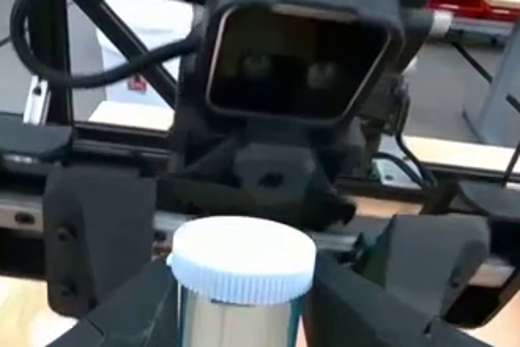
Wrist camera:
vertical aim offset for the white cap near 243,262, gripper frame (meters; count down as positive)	-0.013
